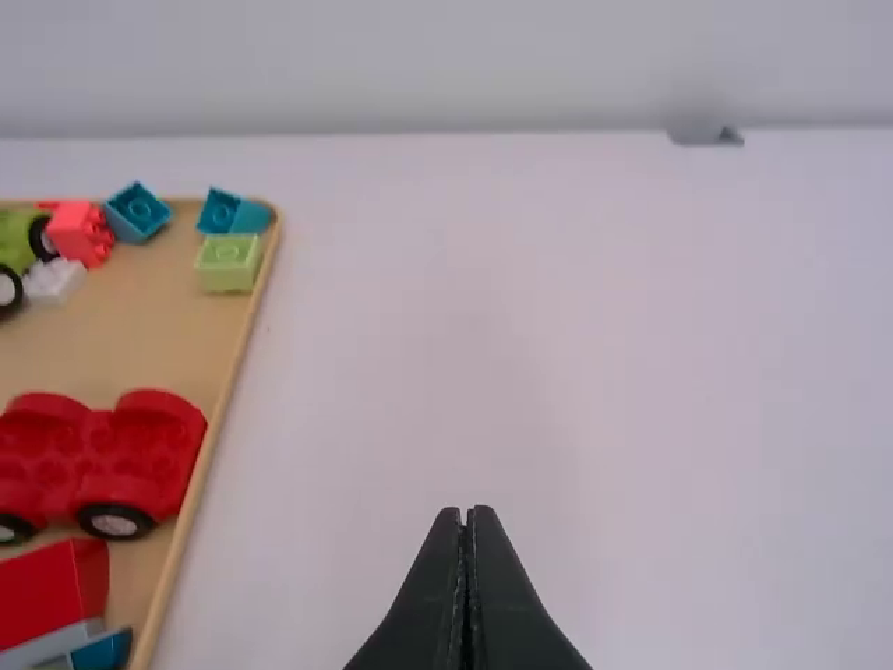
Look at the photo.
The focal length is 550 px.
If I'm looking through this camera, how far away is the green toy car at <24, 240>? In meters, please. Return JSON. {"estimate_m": 0.327}
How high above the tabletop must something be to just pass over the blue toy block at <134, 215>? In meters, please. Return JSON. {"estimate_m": 0.030}
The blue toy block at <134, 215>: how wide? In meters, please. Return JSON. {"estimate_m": 0.036}
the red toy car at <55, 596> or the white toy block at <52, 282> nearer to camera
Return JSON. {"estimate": "red toy car"}
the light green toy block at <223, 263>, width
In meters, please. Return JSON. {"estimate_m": 0.037}
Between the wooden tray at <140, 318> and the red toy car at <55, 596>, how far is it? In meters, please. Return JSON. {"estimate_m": 0.174}
